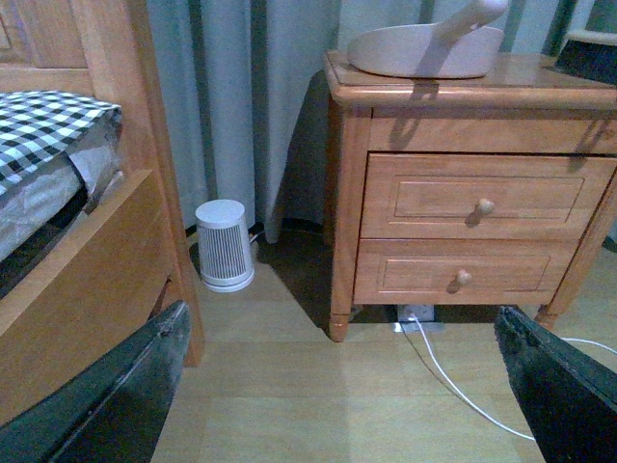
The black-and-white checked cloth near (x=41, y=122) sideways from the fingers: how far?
left 266 mm
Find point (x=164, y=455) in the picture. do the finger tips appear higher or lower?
higher
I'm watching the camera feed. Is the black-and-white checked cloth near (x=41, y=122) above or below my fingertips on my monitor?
above
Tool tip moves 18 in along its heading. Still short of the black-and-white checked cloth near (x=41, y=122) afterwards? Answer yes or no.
no
